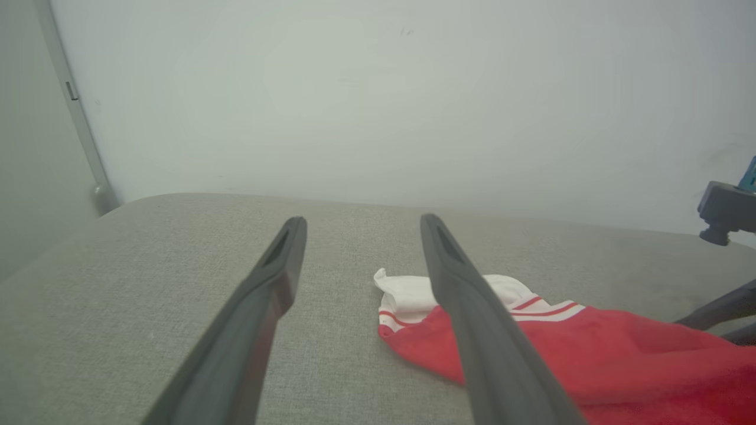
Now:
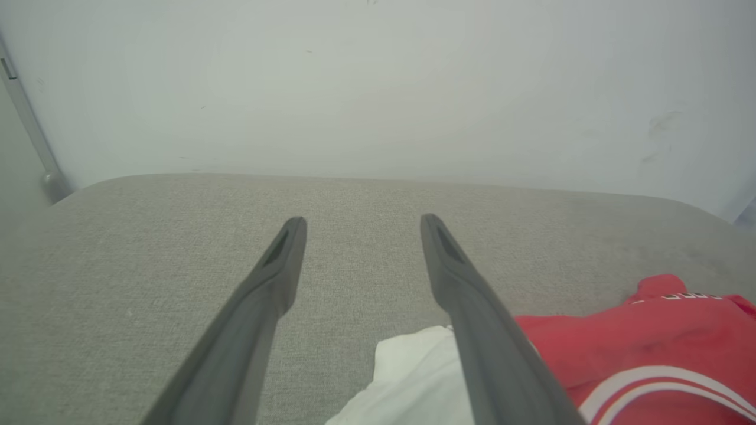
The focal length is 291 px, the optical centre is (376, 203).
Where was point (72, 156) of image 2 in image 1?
[121, 171]
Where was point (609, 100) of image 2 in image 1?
[654, 130]
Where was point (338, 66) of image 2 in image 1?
[370, 94]
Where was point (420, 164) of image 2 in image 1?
[449, 191]
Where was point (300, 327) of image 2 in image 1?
[314, 366]
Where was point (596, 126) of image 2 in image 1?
[640, 157]
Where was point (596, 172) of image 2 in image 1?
[641, 206]
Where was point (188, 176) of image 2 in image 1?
[221, 197]
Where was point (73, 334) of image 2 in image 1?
[98, 353]
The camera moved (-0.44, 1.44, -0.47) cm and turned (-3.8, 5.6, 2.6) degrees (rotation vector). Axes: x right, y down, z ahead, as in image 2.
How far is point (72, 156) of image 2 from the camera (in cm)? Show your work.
In image 1: (121, 171)
Lens distortion: too large to triangulate
Estimated depth ≈ 58.6 cm
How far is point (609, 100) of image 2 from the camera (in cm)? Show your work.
In image 1: (654, 130)
Lens distortion: too large to triangulate
Estimated depth ≈ 63.4 cm
